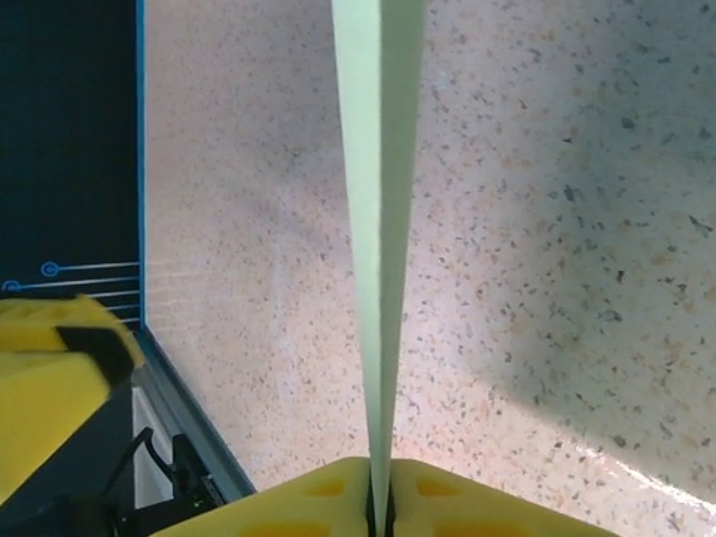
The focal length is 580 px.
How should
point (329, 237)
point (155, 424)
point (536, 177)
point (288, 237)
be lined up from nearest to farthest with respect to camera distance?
point (536, 177) → point (329, 237) → point (288, 237) → point (155, 424)

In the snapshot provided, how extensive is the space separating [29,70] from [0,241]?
0.18 m

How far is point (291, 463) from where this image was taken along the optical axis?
36.1 centimetres

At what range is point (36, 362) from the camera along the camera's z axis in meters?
0.15

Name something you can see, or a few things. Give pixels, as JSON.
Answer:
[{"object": "paper", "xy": [377, 130]}]

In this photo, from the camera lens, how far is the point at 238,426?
1.426 ft

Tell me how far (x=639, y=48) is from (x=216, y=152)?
0.33 meters

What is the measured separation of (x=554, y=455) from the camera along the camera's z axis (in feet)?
0.62

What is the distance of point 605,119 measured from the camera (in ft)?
0.53

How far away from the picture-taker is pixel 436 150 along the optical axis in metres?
0.23

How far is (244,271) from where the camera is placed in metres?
0.40

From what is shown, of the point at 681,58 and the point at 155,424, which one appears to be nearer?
the point at 681,58

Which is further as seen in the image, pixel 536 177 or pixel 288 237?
pixel 288 237

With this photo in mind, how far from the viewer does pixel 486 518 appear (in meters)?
0.07

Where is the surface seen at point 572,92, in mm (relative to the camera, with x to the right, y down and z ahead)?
(64, -52, 172)

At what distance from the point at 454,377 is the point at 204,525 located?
0.551 ft

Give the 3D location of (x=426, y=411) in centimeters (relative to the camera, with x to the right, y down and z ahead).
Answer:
(2.9, 6.0, 24.3)

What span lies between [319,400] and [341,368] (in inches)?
1.41
